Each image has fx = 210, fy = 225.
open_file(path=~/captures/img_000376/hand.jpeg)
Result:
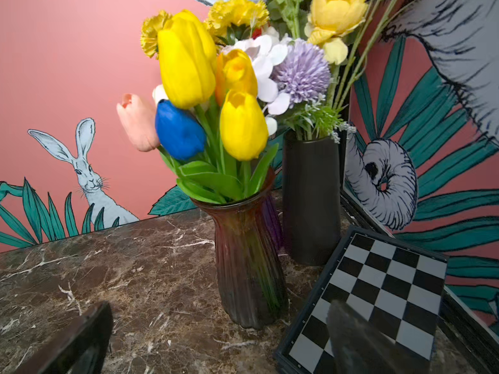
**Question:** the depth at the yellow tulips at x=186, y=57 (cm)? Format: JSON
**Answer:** {"result_cm": 13.8}

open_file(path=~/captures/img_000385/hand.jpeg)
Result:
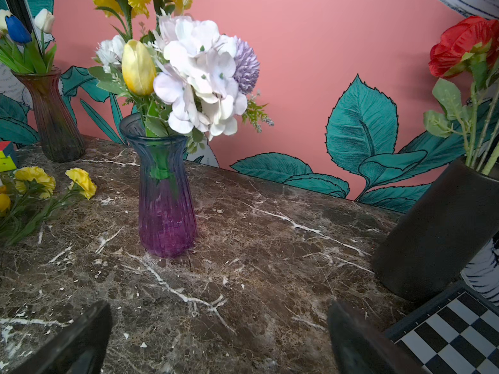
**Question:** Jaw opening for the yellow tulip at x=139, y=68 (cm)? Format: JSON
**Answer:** {"result_cm": 3.1}

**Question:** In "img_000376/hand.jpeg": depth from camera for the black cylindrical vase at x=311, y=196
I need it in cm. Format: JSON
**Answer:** {"result_cm": 31.6}

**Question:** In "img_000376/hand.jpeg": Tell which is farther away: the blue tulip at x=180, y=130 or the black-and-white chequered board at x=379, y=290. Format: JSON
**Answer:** {"result": "black-and-white chequered board"}

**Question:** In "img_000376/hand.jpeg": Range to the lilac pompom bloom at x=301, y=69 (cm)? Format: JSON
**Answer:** {"result_cm": 19.9}

